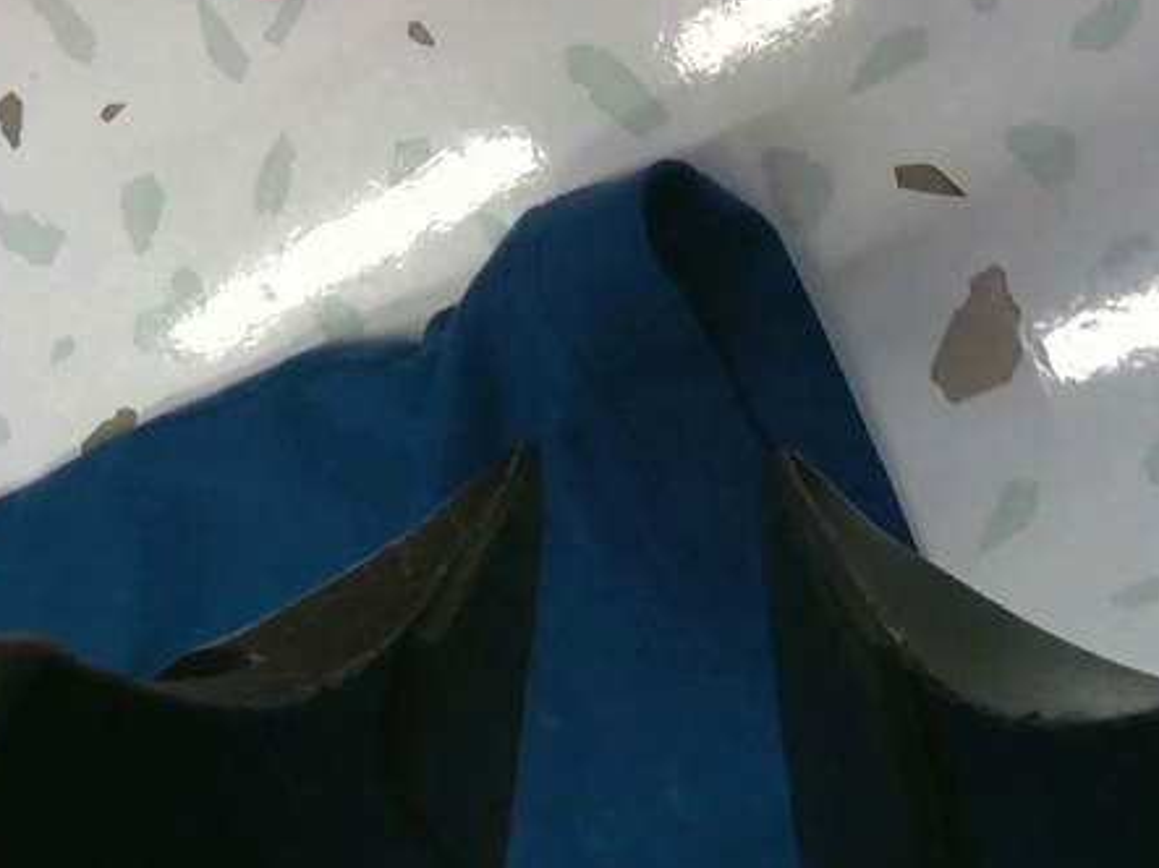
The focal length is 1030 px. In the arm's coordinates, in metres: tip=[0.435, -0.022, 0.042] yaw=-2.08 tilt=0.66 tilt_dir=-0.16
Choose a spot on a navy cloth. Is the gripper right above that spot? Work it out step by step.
Navy cloth: at (639, 335)
Spot straight below the gripper: (685, 423)
Gap right in the picture ~ -0.006 m
Gap up in the picture ~ 0.016 m
Picture right, in the arm's axes = (cos(yaw), sin(yaw)) = (cos(-2.08), sin(-2.08)) = (-0.487, -0.873)
Picture up, in the arm's axes = (-sin(yaw), cos(yaw)) = (0.873, -0.487)
Move = gap right * picture right + gap up * picture up = -0.006 * (-0.487, -0.873) + 0.016 * (0.873, -0.487) = (0.017, -0.003) m
Target = tip + move = (0.435, -0.022) + (0.017, -0.003) = (0.452, -0.025) m
Distance to move = sqrt(0.017**2 + (-0.003)**2) = 0.017 m
Lined up (within 0.02 m)? 0.017 < 0.02, so yes
